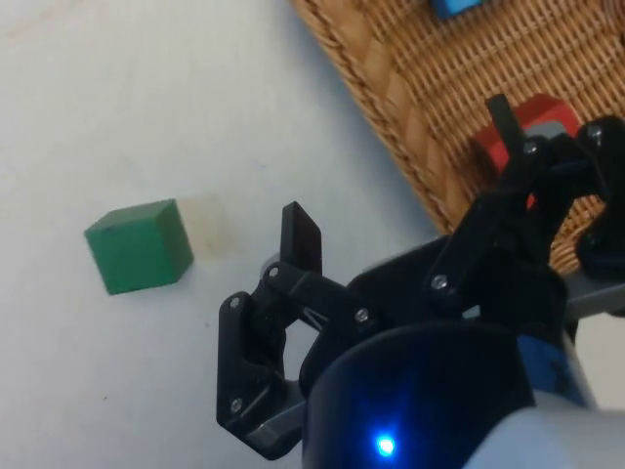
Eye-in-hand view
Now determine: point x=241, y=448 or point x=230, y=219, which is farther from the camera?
point x=241, y=448
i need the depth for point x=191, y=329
474 mm
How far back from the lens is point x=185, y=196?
435 mm
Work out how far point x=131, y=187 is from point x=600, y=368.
382 mm
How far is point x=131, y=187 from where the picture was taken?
435 mm
